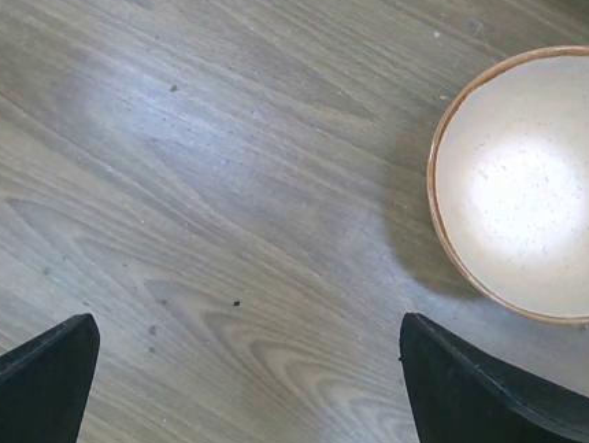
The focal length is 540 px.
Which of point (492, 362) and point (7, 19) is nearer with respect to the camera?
point (492, 362)

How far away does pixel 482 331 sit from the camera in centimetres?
28.2

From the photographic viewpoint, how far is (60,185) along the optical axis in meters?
0.289

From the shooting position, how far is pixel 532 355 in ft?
0.921

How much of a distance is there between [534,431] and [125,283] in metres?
0.246

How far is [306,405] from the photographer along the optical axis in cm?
28.1

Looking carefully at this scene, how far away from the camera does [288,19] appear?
0.956 feet

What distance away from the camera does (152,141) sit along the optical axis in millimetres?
289

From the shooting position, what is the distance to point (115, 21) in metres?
0.293

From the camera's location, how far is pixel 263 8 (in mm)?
292

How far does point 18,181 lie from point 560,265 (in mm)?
285

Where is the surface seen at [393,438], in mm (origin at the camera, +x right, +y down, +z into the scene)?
(52, 114, 280)

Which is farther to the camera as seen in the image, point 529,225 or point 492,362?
point 529,225

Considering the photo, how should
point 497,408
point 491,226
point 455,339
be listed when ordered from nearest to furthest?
point 497,408, point 455,339, point 491,226

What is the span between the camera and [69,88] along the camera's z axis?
29.1 centimetres

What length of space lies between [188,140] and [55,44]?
9.1 cm

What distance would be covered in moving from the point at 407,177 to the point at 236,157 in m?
0.091

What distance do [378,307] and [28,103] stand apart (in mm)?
220

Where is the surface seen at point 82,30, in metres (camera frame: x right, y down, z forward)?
(-0.115, -0.104, 0.293)

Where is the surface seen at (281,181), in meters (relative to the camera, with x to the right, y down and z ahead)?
(-0.007, -0.021, 0.287)

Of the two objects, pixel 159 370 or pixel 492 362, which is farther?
pixel 159 370

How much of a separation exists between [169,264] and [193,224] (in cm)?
2.5

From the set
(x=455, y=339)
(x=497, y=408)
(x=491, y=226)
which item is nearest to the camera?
(x=497, y=408)
